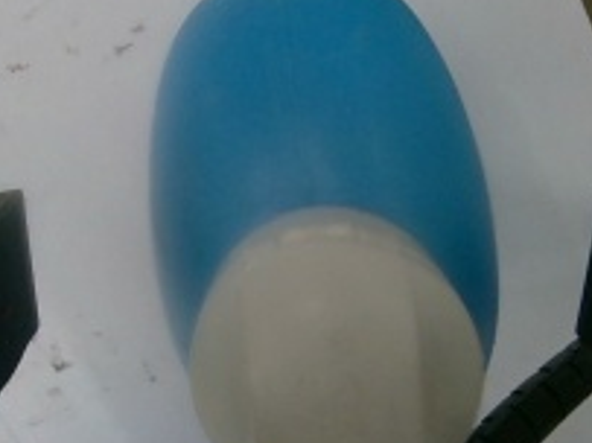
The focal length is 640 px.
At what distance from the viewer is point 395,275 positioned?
0.235 feet

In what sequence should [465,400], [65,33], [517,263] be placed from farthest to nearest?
[517,263] > [65,33] > [465,400]

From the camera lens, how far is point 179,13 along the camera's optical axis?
9.64 inches

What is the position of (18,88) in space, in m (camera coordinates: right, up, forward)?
(-0.115, 0.055, 0.251)

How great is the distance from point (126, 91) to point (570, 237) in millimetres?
190

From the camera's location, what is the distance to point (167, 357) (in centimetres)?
28.2

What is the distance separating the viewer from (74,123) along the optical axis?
0.255 meters

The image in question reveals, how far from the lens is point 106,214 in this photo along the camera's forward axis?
26.5 cm

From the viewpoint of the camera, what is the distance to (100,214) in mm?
265

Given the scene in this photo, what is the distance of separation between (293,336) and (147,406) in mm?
241

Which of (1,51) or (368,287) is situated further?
(1,51)

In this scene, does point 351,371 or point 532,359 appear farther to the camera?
point 532,359

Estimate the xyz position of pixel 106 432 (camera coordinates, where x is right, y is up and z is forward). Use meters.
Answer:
(-0.088, -0.098, 0.292)

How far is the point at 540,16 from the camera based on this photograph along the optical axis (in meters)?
0.244

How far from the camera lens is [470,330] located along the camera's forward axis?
0.230 feet

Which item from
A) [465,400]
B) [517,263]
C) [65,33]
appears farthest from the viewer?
[517,263]

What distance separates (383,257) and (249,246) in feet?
0.055

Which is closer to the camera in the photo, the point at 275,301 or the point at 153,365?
the point at 275,301

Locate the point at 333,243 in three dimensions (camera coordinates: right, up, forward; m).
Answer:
(0.004, -0.002, 0.074)

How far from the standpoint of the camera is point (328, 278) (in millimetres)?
71

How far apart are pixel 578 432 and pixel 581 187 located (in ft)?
0.359

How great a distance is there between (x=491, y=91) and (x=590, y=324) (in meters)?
0.170
